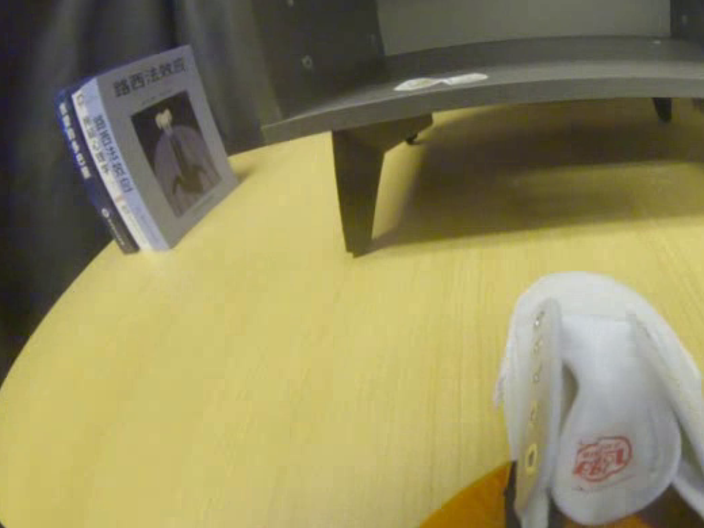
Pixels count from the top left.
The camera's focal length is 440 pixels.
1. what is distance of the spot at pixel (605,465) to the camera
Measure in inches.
3.8
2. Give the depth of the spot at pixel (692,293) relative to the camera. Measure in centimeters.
19.4
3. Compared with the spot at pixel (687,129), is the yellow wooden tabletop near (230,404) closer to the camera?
yes
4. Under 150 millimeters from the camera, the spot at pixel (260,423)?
no
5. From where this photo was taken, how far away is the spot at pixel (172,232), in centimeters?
49.9
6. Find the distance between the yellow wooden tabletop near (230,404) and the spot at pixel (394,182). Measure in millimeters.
288
